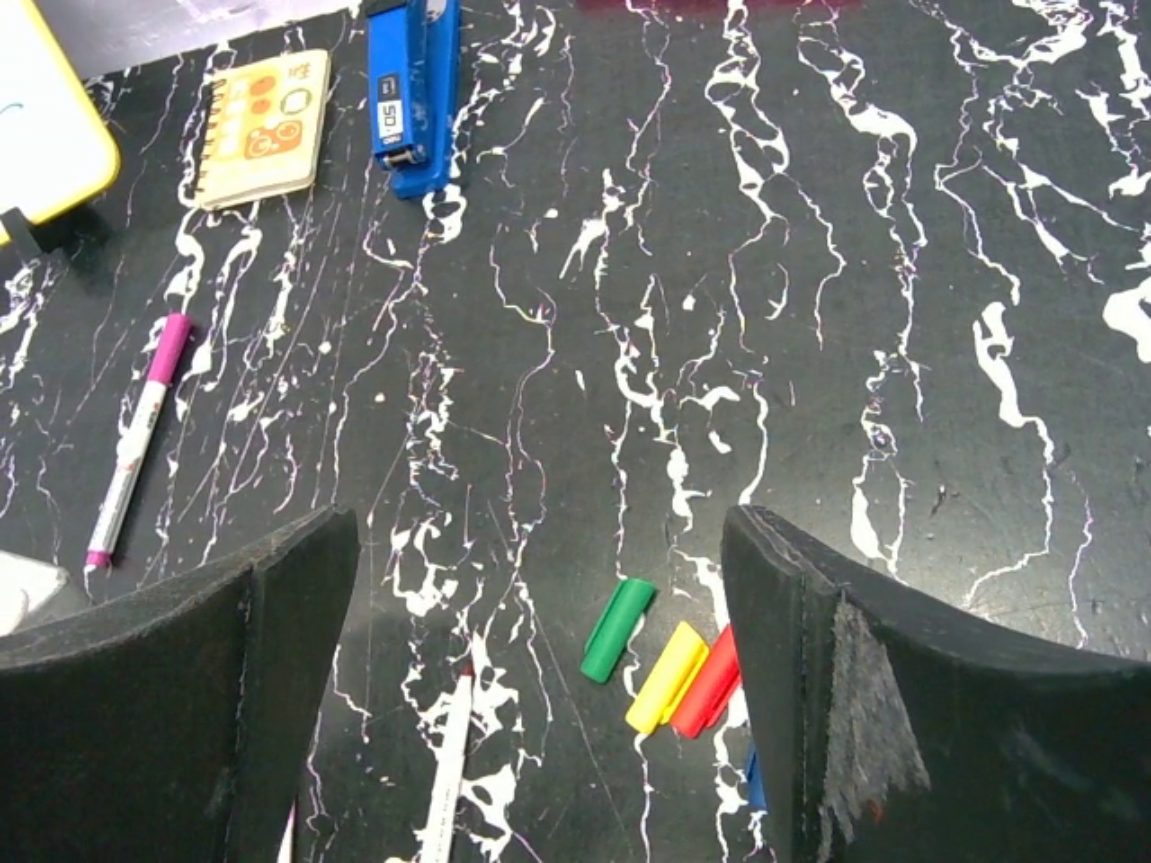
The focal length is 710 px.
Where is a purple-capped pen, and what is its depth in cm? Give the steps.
Position in the image: (139, 437)
Edge pixels: (93, 566), (179, 313)
Apparent span = sqrt((179 - 93)^2 + (566 - 313)^2) = 267 px
Actual span: about 14.2 cm
Distance from the camera = focal length * actual span / apparent span = 710 * 14.2 / 267 = 37.8 cm
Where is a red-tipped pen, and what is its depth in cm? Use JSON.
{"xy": [445, 774], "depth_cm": 27.0}
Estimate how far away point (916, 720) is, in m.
0.070
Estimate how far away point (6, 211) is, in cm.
43.0
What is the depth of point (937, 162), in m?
0.306
